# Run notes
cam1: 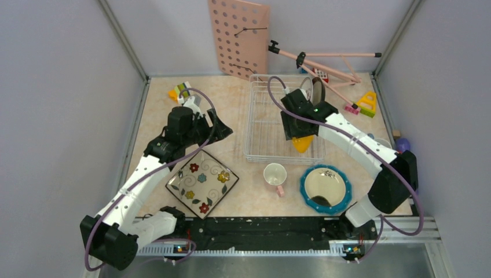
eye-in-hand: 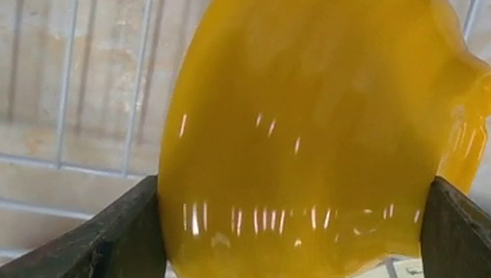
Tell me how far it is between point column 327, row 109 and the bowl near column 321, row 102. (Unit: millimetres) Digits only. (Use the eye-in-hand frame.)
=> 2
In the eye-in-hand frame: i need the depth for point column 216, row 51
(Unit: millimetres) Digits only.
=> 127
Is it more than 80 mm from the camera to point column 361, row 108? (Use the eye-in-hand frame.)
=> Yes.
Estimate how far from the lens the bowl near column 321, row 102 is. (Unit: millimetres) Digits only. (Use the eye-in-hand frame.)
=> 126
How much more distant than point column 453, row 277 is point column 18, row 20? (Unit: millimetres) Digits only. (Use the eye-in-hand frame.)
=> 163
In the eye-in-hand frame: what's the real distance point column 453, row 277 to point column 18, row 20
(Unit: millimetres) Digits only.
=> 230
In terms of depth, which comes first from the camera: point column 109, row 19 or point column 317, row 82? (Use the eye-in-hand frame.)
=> point column 317, row 82
